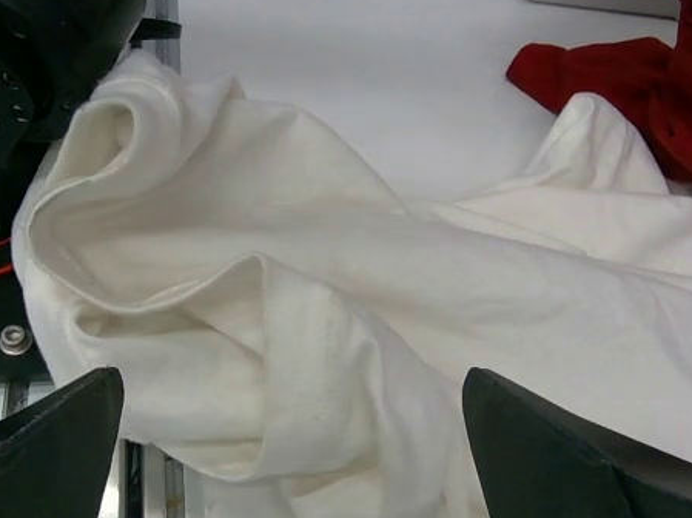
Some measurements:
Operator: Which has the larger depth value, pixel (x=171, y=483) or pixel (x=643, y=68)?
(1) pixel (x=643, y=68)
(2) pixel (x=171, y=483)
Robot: 1
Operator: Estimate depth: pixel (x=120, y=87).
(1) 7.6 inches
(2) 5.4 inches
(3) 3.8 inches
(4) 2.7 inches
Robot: 1
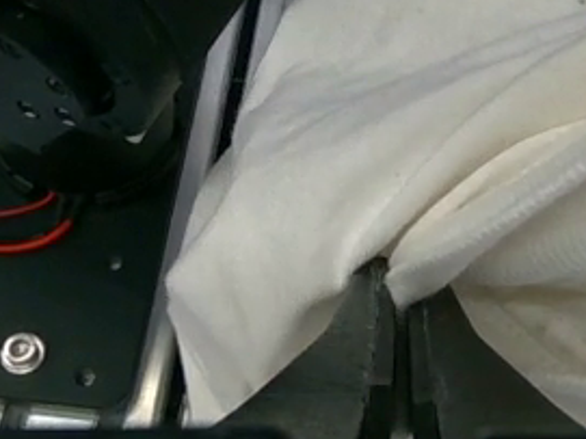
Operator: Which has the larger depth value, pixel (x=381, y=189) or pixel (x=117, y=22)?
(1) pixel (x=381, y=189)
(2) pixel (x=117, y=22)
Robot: 2
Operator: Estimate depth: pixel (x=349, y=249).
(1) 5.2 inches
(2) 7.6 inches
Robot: 1
